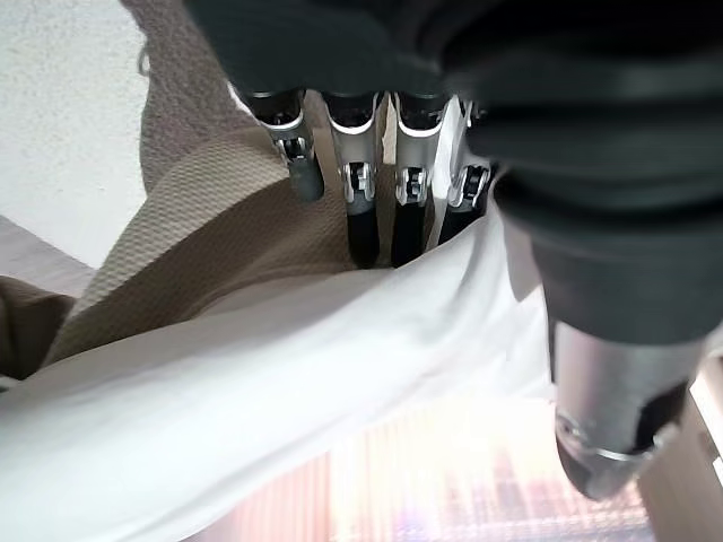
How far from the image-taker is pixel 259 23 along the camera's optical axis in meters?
0.07

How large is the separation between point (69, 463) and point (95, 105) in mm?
628

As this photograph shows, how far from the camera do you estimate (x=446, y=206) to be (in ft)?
0.44

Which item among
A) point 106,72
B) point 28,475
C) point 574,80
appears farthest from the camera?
point 106,72

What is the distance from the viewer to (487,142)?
62 millimetres

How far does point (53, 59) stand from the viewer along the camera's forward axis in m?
0.48

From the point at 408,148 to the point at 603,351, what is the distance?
0.09m

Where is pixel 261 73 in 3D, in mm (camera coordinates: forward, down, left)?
(82, -50, 25)

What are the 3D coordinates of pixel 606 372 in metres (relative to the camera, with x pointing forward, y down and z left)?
(0.072, 0.016, -0.048)

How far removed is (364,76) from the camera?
7.4 centimetres

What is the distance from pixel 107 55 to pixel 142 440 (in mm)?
600

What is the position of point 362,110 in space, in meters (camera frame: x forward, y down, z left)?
(0.109, -0.056, 0.002)

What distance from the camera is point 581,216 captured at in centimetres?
5.8

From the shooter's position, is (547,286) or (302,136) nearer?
(547,286)

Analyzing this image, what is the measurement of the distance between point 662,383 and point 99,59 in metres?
0.69

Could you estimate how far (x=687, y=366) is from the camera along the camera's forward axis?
0.07 metres

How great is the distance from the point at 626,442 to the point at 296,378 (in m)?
0.09

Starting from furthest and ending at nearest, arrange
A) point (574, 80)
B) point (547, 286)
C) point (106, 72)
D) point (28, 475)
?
point (106, 72) > point (28, 475) > point (547, 286) > point (574, 80)

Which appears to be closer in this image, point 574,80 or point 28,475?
point 574,80

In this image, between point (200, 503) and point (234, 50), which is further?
point (200, 503)

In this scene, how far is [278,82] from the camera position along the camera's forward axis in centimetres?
8.5

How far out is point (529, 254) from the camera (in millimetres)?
96
